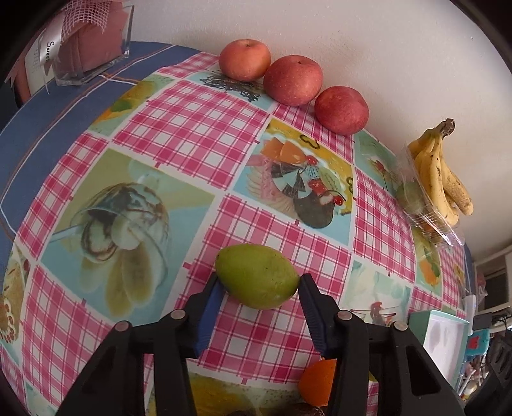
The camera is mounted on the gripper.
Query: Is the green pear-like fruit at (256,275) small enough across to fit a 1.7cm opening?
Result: No
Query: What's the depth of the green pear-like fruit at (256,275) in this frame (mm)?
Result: 98mm
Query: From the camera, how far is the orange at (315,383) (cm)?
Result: 9.5cm
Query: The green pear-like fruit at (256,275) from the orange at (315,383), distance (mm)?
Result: 89mm
